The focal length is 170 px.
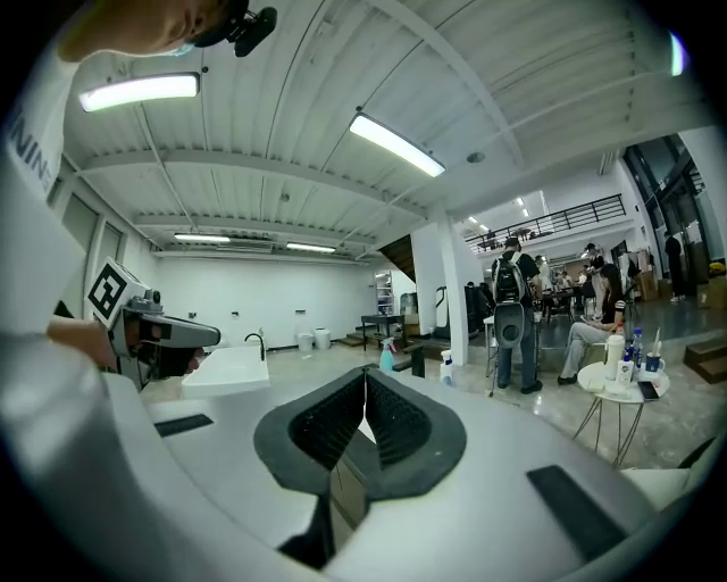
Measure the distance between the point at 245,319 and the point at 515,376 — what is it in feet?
18.278

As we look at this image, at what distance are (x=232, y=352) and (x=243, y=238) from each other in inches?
112.57

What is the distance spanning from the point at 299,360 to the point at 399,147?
4.011 m

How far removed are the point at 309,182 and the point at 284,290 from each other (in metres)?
3.403

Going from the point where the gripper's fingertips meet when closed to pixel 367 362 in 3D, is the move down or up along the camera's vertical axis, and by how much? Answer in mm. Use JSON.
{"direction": "down", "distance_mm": 1442}

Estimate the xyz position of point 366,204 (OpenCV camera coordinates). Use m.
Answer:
(0.010, -1.450, 2.901)

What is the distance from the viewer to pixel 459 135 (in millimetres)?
1432

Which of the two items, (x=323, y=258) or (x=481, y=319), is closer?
(x=481, y=319)

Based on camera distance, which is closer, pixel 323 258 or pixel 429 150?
pixel 429 150

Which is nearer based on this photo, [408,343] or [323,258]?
[408,343]

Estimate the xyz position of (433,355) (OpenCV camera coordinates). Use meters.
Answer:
(1.244, 1.287, 2.928)

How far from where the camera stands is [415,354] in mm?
678

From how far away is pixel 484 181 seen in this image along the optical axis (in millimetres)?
2046

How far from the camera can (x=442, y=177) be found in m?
2.224

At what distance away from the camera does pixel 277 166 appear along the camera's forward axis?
1678mm

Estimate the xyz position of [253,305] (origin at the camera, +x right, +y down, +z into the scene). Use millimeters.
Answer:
(-2979, 528, 4107)

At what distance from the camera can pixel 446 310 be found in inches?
123.67

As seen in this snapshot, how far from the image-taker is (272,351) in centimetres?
414.8

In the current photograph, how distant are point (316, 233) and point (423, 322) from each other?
295.0cm

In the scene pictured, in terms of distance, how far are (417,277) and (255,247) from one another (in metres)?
3.873

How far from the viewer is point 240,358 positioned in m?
1.690

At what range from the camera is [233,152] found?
4.532 ft

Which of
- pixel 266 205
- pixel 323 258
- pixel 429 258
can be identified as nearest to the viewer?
pixel 266 205

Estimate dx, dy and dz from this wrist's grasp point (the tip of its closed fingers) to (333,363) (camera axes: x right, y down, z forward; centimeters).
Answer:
(-64.5, 151.5, 316.0)

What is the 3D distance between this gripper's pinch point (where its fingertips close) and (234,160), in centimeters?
242.9

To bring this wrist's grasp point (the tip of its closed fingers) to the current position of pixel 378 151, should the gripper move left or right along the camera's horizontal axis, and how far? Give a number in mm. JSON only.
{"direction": "right", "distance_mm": 162}

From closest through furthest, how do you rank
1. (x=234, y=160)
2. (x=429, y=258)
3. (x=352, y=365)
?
(x=234, y=160), (x=352, y=365), (x=429, y=258)
